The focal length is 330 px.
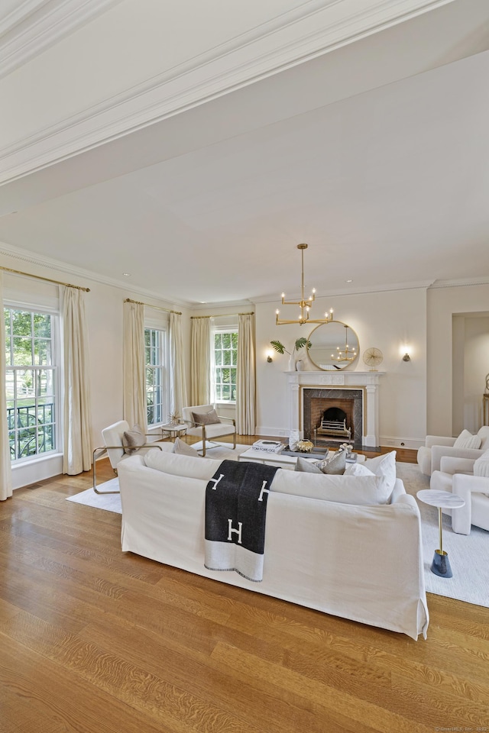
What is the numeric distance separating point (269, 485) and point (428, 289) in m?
5.31

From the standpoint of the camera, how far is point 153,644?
180cm

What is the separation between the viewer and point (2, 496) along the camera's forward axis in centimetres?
382

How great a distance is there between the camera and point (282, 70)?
3.48ft

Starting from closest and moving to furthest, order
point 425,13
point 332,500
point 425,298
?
point 425,13
point 332,500
point 425,298

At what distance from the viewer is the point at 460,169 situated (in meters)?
2.49

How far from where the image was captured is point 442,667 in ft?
5.44

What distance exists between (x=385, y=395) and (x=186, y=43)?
591 cm

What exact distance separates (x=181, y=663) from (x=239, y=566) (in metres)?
0.62

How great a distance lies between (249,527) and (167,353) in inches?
214

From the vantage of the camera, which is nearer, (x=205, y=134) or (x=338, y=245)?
(x=205, y=134)

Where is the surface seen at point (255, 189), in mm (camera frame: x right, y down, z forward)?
(92, -1465, 2707)

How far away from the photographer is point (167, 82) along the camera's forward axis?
1213mm

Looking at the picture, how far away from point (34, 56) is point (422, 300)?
5.97m

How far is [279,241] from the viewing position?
12.6ft

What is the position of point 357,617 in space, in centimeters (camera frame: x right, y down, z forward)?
(67, 150, 196)

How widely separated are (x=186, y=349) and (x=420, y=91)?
6.49 metres

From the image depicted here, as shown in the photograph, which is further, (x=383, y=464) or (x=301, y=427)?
(x=301, y=427)

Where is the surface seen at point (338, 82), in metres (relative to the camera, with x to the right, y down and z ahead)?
(0.32, -0.98, 1.13)

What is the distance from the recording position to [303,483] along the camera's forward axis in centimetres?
217

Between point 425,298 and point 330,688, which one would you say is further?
point 425,298

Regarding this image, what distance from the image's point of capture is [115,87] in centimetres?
132

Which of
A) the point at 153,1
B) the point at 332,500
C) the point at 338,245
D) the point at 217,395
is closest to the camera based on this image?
the point at 153,1
